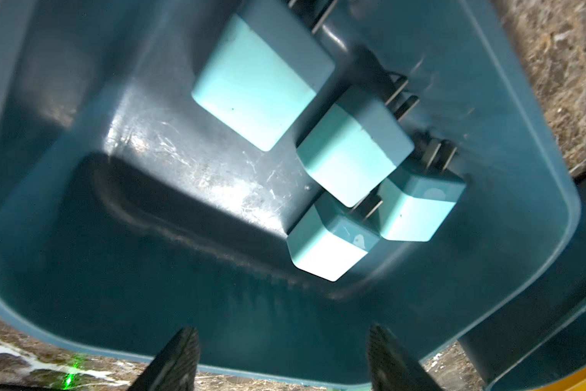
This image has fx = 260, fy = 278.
1. What's the planar correction from the current tool axis to the teal bin @ (x=35, y=86)? Use cm. Reply in plain English.
5.9 centimetres to the left and 8.1 centimetres up, then it's aligned.
